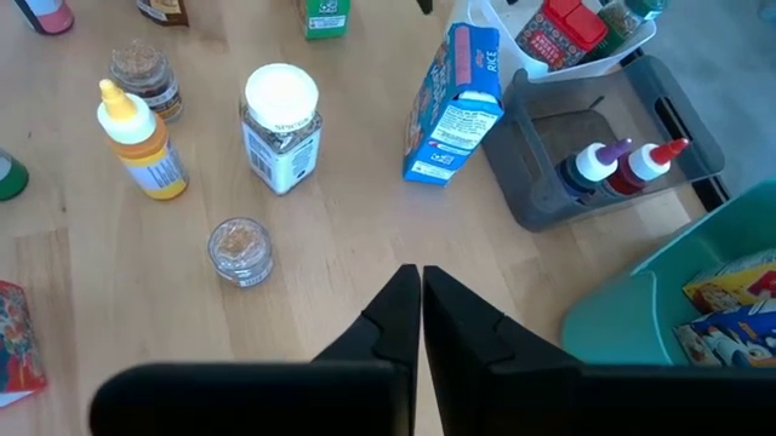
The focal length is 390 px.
In which direction, leftward or rightward from the camera, would a sideways sweep of the white-capped jar at [281, 116] bring it into contact with the yellow bottle at [136, 128]?
leftward

If the gripper's shell got scuffed by the yellow bottle at [136, 128], which side, right or left in the camera's view, would the scuff least likely be on?
right

